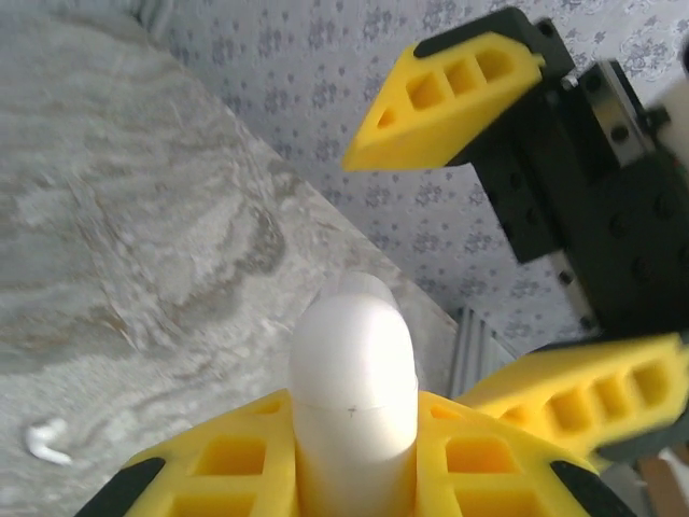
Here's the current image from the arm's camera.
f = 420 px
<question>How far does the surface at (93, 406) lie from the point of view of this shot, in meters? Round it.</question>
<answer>0.30</answer>
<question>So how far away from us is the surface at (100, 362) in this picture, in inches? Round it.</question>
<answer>13</answer>
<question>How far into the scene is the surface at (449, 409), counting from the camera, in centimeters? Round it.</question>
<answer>8</answer>
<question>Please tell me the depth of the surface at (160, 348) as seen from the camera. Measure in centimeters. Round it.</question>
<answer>36</answer>
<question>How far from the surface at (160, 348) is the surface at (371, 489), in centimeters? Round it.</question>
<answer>34</answer>
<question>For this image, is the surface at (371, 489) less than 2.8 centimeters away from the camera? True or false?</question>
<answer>False</answer>
